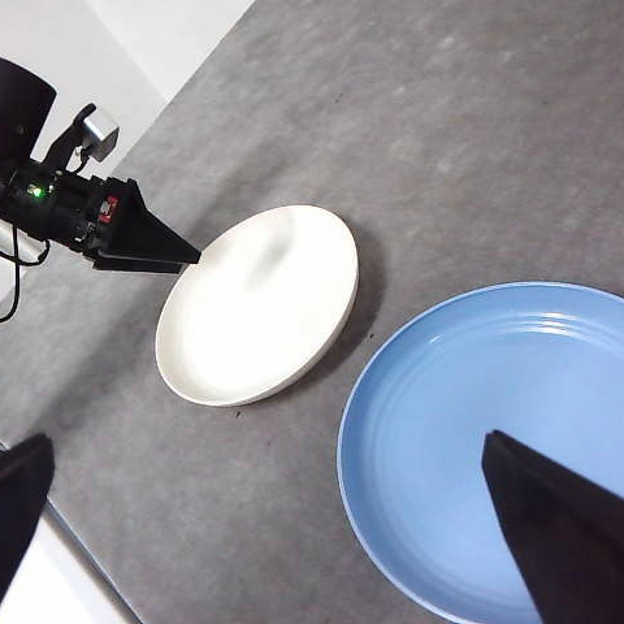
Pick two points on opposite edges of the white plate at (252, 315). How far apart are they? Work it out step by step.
Real size ≈ 19.6 cm
Edges: (174, 391), (342, 223)
Apparent size = √((342 - 174)² + (391 - 223)²) = 238 px
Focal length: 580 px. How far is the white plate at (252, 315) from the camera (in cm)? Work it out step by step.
Distance from the camera = focal length × real size / apparent size = 580 × 19.6 / 238 = 47.8 cm
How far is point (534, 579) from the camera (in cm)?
10.3
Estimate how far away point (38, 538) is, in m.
0.504
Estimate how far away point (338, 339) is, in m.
0.450
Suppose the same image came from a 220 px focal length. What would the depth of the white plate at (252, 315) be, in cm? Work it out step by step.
Distance from the camera = focal length × real size / apparent size = 220 × 19.6 / 238 = 18.1 cm
